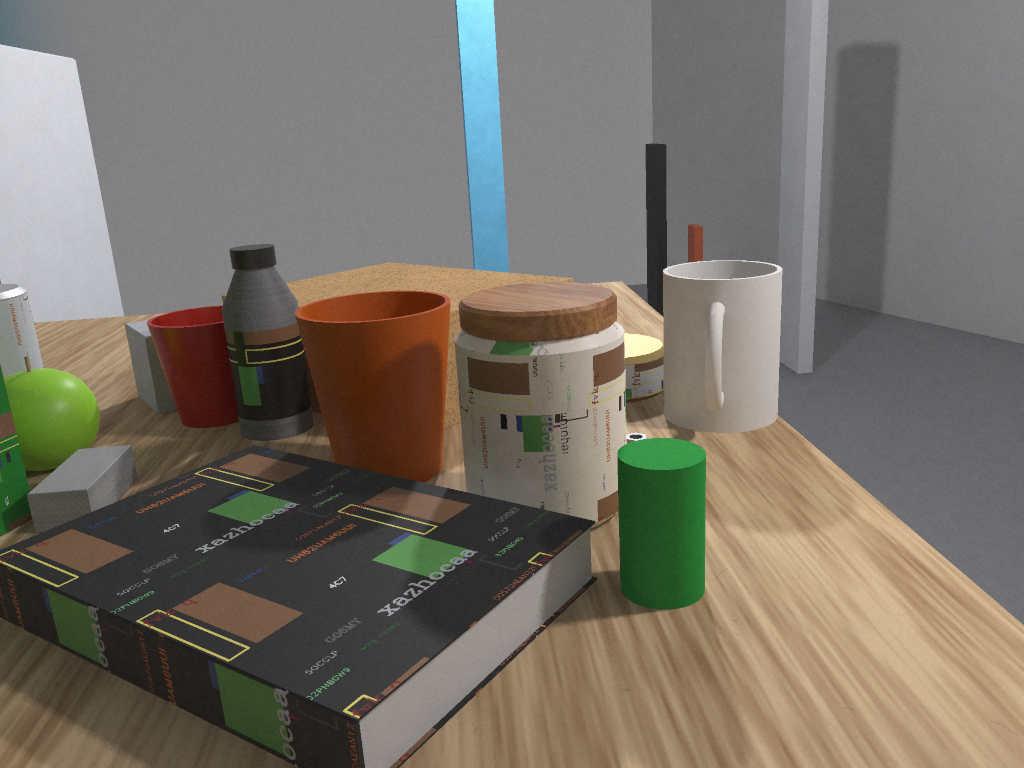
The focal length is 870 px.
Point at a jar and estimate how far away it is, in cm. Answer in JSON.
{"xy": [543, 396], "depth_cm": 41.5}
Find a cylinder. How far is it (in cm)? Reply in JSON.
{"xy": [662, 522], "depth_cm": 35.9}
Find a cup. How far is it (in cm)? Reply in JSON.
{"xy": [196, 365], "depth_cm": 62.2}
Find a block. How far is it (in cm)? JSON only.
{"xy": [82, 485], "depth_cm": 48.3}
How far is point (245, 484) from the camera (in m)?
0.46
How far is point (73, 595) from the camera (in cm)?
35.2
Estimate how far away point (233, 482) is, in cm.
45.9
